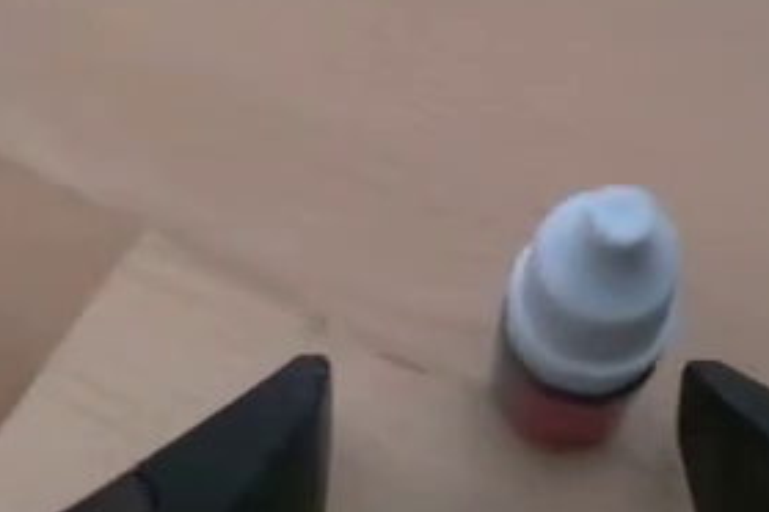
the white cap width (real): 1.8 centimetres
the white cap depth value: 9.1 centimetres
